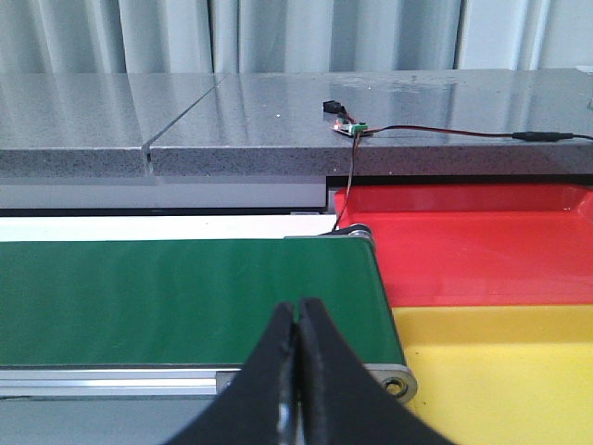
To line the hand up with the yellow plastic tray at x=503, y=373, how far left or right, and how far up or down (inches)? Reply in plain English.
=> About 6.0 in to the right and 6.4 in down.
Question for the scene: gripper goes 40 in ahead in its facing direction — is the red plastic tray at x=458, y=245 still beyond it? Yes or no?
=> No
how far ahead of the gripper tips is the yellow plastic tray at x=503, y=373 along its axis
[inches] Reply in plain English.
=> 7.2 in in the pointing direction.
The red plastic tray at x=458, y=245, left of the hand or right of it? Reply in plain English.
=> right
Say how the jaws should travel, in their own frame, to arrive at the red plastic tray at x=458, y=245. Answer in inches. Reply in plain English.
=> Using the gripper's own axes, the move from the fingertips to the red plastic tray at x=458, y=245 is 7.1 in to the right, 5.8 in down and 14.9 in forward.
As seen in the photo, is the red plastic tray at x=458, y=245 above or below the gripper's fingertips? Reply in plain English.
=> In the photo, the red plastic tray at x=458, y=245 is above the gripper's fingertips.
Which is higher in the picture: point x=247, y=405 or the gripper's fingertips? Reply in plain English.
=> The gripper's fingertips are higher in the picture.
